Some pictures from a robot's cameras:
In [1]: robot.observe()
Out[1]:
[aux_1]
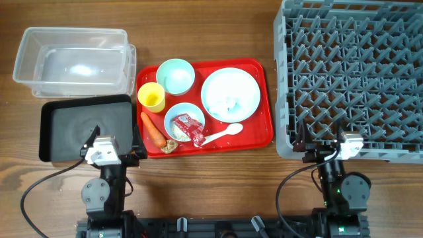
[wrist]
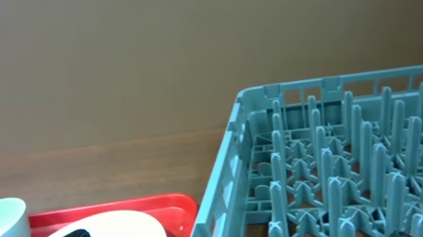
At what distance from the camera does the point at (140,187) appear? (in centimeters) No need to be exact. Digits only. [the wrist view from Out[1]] 50
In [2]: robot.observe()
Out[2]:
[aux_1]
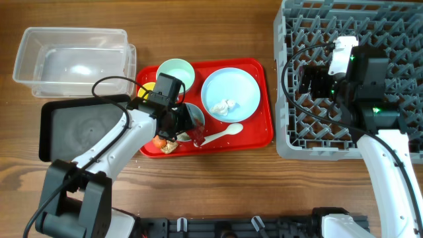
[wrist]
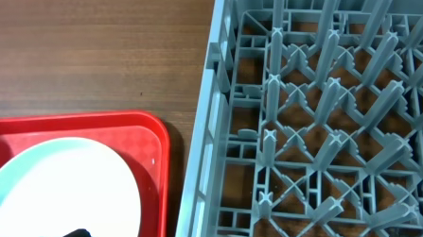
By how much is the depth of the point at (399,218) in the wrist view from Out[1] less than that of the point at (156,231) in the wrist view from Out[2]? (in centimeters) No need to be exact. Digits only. 6
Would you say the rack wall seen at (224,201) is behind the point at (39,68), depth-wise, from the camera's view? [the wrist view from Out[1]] no
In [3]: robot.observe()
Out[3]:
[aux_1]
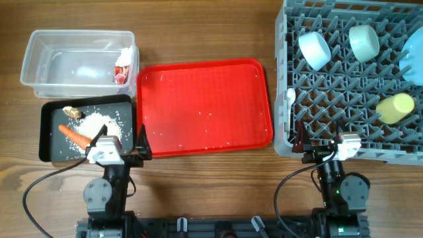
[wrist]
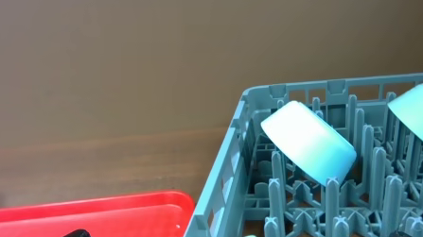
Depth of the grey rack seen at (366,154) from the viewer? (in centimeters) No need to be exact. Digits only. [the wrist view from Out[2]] 31
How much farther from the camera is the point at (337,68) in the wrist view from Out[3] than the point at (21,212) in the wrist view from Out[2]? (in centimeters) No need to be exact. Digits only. 22
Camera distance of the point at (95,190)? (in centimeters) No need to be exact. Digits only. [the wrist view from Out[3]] 50
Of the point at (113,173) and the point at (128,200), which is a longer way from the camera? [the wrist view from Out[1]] point at (113,173)
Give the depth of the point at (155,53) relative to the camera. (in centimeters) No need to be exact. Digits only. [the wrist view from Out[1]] 60
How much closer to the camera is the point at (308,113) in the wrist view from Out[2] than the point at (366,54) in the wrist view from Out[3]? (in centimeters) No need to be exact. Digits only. 21
